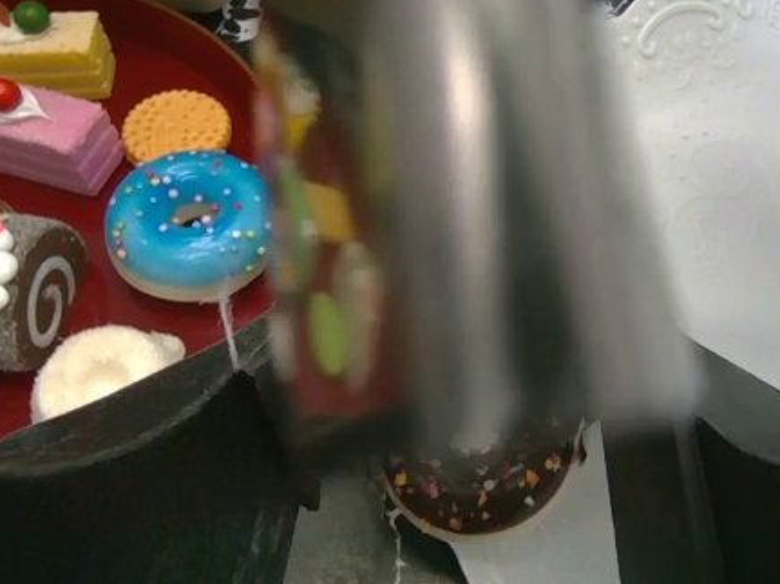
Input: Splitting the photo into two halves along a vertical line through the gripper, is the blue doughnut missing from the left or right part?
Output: right
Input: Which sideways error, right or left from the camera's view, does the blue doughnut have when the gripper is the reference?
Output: left
